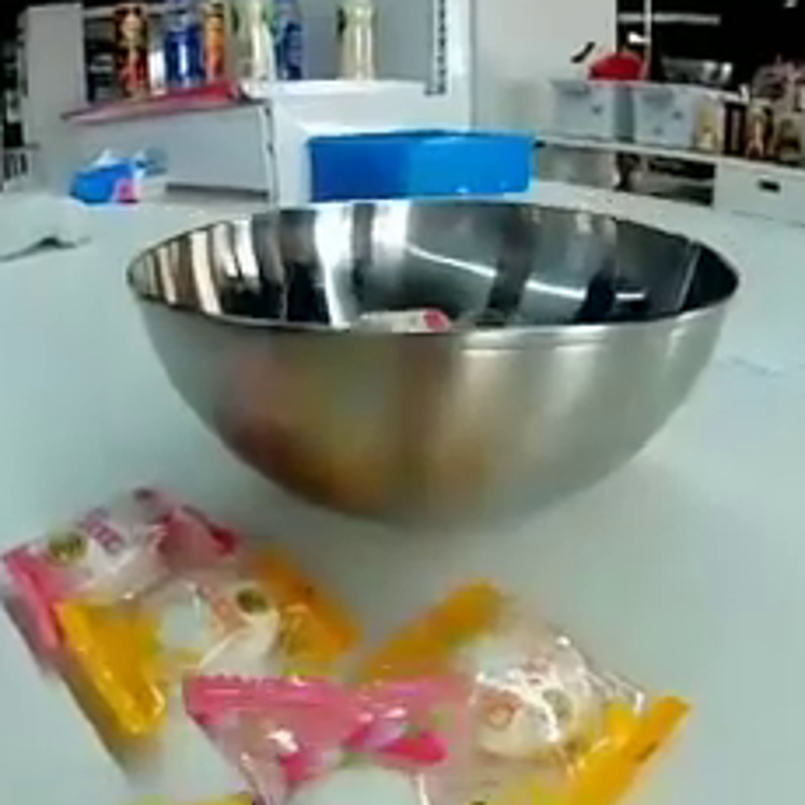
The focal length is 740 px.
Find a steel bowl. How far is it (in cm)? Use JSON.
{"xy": [285, 348], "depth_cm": 16.4}
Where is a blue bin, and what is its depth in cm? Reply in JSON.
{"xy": [400, 162], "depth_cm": 85.0}
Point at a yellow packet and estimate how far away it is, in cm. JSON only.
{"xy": [565, 726], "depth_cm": 15.0}
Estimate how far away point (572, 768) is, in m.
0.14
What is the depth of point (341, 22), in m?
1.05
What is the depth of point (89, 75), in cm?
669.9
